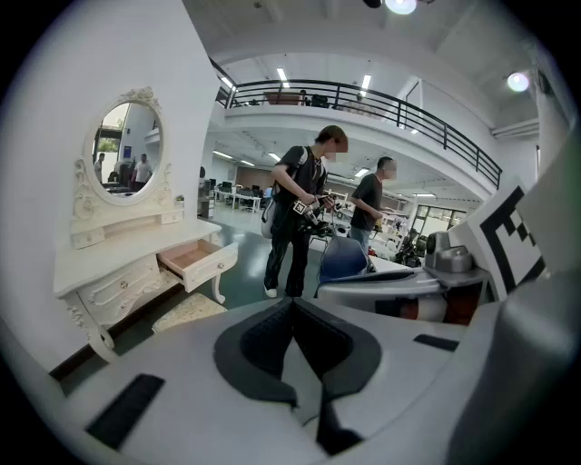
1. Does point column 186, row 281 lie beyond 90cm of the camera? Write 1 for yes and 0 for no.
0
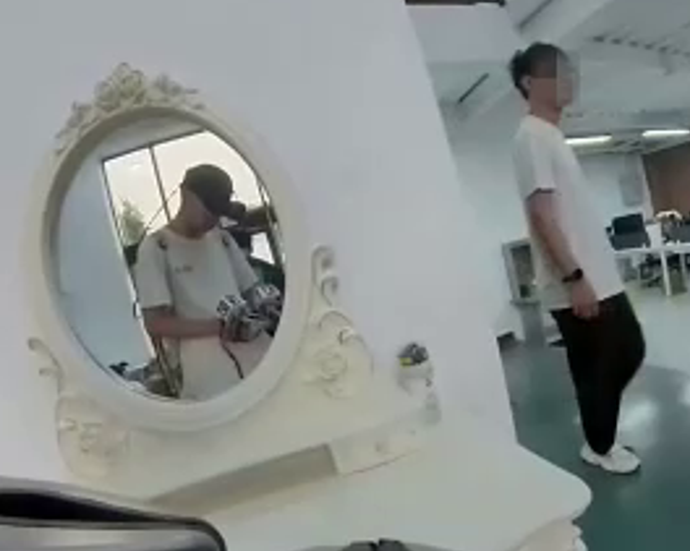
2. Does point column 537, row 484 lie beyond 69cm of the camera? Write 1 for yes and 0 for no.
0
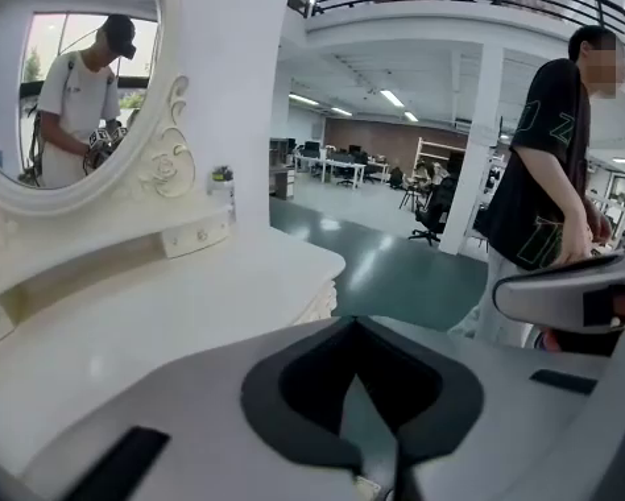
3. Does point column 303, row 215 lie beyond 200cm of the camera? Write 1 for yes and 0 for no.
1
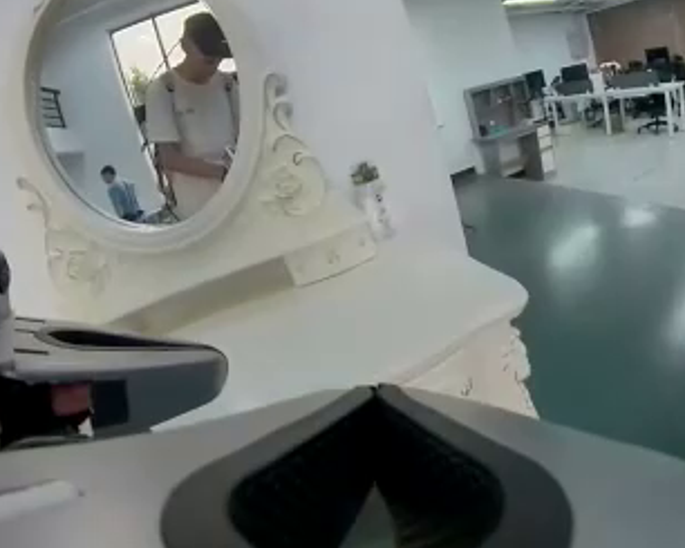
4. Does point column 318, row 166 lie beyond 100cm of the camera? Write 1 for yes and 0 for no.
0
